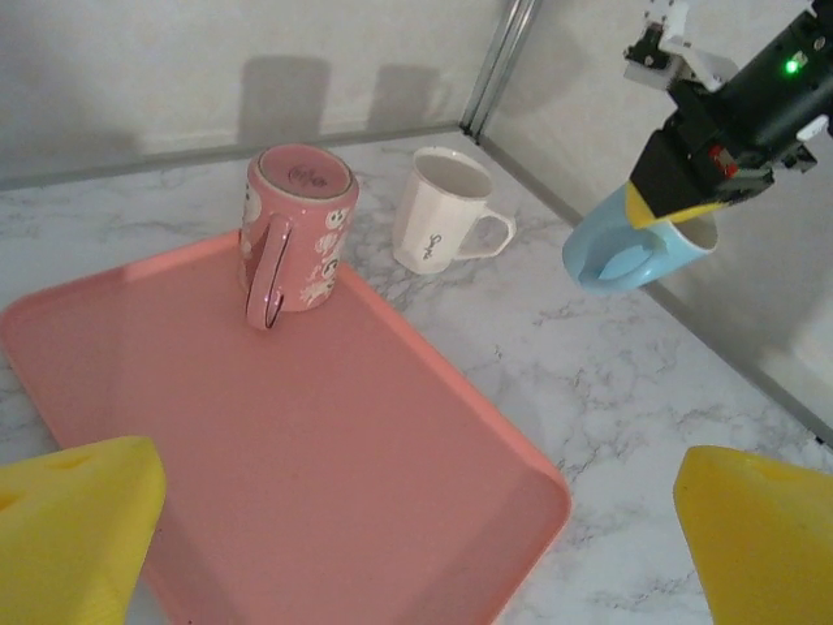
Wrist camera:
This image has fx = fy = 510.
Input: Suppose the camera were aimed squarely at the white mug seen at (458, 205). Which way, right or left, should it pan to center the light blue mug seen at (612, 257)?
[1] right
[2] left
Output: 1
Input: If this photo were rotated 90 degrees clockwise, would the white mug seen at (458, 205) end up above or below the light blue mug seen at (612, 257)?
[1] above
[2] below
Output: 1
